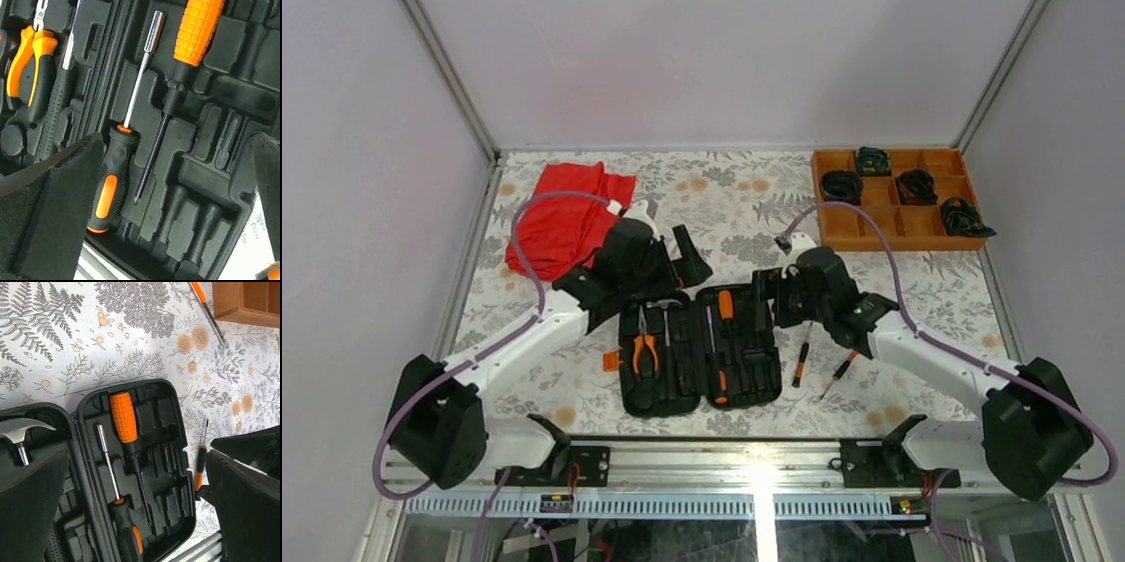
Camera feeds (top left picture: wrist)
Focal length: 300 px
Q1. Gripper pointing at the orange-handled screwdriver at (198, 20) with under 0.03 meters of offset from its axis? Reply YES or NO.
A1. YES

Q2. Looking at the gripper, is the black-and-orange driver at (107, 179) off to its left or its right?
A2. Left

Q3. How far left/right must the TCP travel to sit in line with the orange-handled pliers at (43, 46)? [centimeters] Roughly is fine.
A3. Left 13 centimeters

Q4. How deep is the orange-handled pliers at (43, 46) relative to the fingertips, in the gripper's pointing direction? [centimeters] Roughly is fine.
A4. 15 centimeters

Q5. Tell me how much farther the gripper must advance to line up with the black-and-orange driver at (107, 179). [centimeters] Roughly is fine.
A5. 3 centimeters

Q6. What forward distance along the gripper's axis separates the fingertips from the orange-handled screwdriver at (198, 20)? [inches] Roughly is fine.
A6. 4 inches

